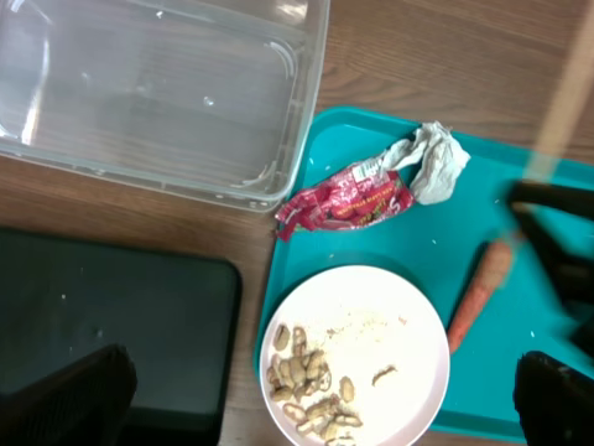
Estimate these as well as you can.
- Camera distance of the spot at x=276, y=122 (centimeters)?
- approximately 41.0 centimeters
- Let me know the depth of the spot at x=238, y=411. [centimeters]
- approximately 40.5 centimeters
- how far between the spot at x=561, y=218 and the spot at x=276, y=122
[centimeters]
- approximately 32.7 centimeters
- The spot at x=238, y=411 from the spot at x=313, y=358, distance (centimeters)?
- approximately 9.8 centimeters
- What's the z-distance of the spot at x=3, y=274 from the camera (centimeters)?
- approximately 39.8 centimeters
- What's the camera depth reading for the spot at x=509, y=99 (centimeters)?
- approximately 42.4 centimeters
